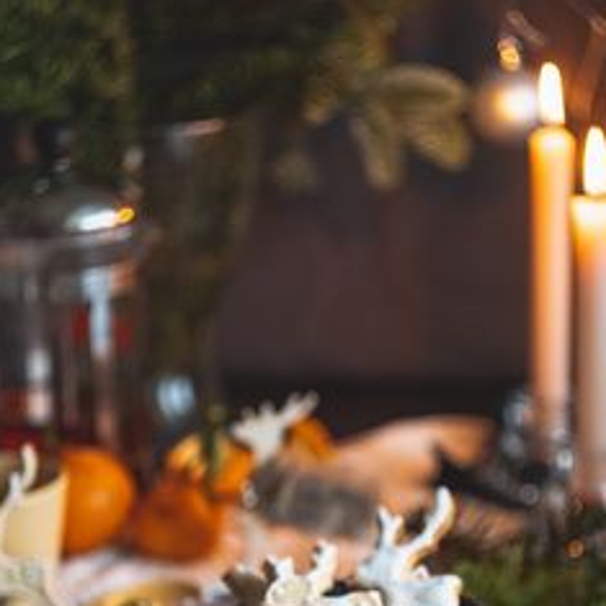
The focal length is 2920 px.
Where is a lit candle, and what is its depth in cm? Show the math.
Location: (550, 256)
Opposite edges: (550, 65), (550, 439)
Apparent size = 439 − 65 = 374 px
True size ≈ 24.2 cm
Depth = focal length × true size / apparent size = 2920 × 24.2 / 374 = 188.9 cm
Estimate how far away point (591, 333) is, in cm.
176.5
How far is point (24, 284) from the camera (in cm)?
191.7
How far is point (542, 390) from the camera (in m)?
1.914
